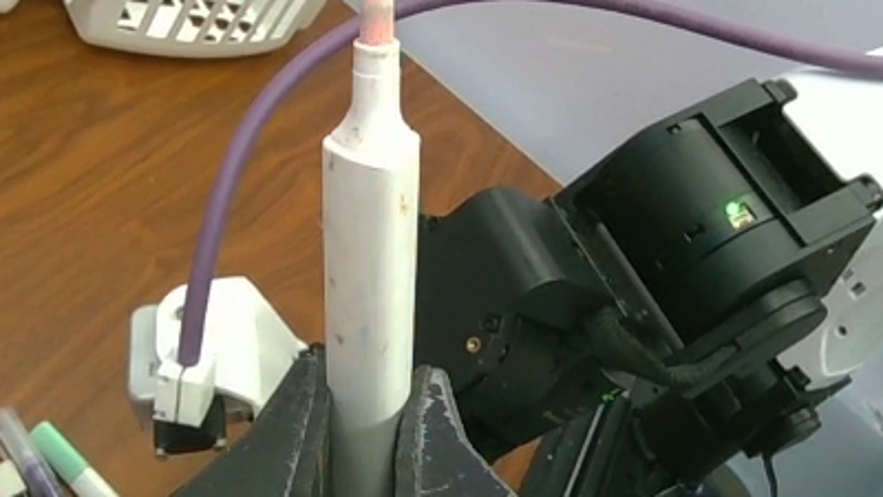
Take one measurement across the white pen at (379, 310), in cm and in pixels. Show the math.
Real size ~ 1.2 cm
Edge pixels: (325, 310), (413, 310)
Size in the image = 413 - 325 = 88 px
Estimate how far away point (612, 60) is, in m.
0.815
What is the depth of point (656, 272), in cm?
28.5
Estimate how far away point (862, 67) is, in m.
0.294
